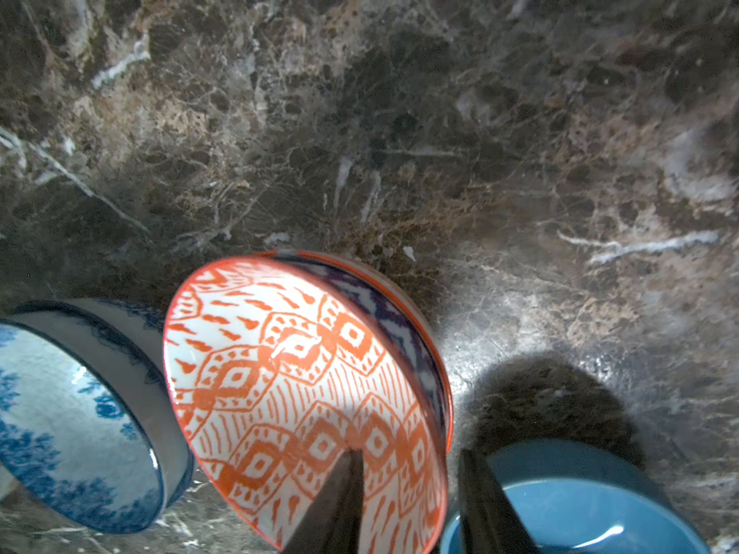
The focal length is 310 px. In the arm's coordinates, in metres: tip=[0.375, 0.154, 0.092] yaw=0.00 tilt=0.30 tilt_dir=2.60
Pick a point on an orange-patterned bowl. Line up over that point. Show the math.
Orange-patterned bowl: at (292, 383)
Where the gripper would land: (446, 338)
Gap right in the image ≈ -0.058 m
Gap up in the image ≈ -0.001 m
Image right, in the arm's axes = (cos(yaw), sin(yaw)) = (cos(0.00), sin(0.00)) = (1.000, 0.000)
Image up, in the arm's axes = (-sin(yaw), cos(yaw)) = (0.000, 1.000)
Move = gap right * image right + gap up * image up = -0.058 * (1.000, 0.000) + (-0.001) * (0.000, 1.000) = (-0.058, -0.001) m
New position = tip + move = (0.375, 0.154) + (-0.058, -0.001) = (0.317, 0.153) m
Length of the move = sqrt((-0.058)^2 + (-0.001)^2) = 0.058 m
Lined up before the move (within 0.02 m)? 0.058 >= 0.02, so no
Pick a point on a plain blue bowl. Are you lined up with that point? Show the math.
Plain blue bowl: at (588, 504)
Where the gripper would land: (446, 338)
Gap right in the image ≈ 0.084 m
Gap up in the image ≈ -0.085 m
Image right, in the arm's axes = (cos(yaw), sin(yaw)) = (cos(0.00), sin(0.00)) = (1.000, 0.000)
Image up, in the arm's axes = (-sin(yaw), cos(yaw)) = (0.000, 1.000)
Move = gap right * image right + gap up * image up = 0.084 * (1.000, 0.000) + (-0.085) * (0.000, 1.000) = (0.084, -0.085) m
New position = tip + move = (0.375, 0.154) + (0.084, -0.085) = (0.459, 0.069) m
Length of the move = sqrt(0.084^2 + (-0.085)^2) = 0.120 m
Lined up (within 0.02 m)? 0.120 >= 0.02, so no
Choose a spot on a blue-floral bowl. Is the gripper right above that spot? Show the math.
Blue-floral bowl: at (70, 412)
Where the gripper would land: (446, 338)
Gap right in the image ≈ -0.213 m
Gap up in the image ≈ -0.048 m
Image right, in the arm's axes = (cos(yaw), sin(yaw)) = (cos(0.00), sin(0.00)) = (1.000, 0.000)
Image up, in the arm's axes = (-sin(yaw), cos(yaw)) = (0.000, 1.000)
Move = gap right * image right + gap up * image up = -0.213 * (1.000, 0.000) + (-0.048) * (0.000, 1.000) = (-0.213, -0.048) m
New position = tip + move = (0.375, 0.154) + (-0.213, -0.048) = (0.162, 0.106) m
Length of the move = sqrt((-0.213)^2 + (-0.048)^2) = 0.218 m
Lined up (within 0.02 m)? 0.218 >= 0.02, so no
